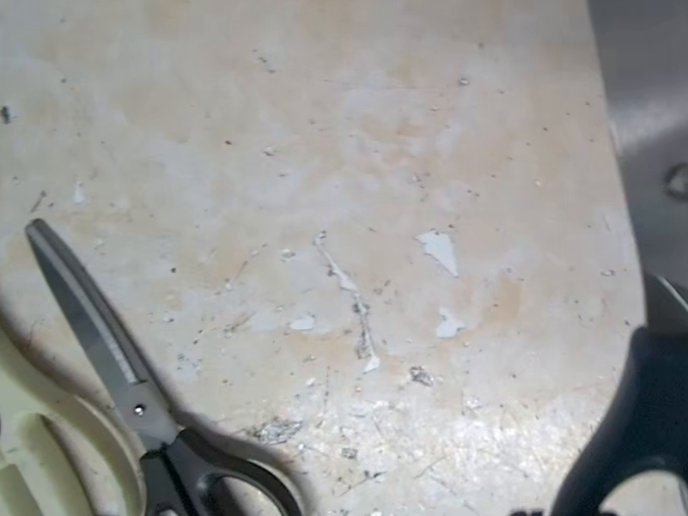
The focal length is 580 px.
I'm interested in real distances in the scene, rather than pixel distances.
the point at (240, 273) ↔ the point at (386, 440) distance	3.5 inches
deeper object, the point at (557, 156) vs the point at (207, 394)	the point at (207, 394)
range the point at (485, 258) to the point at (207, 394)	5.2 inches
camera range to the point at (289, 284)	10.3 inches
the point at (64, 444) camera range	12.3 inches
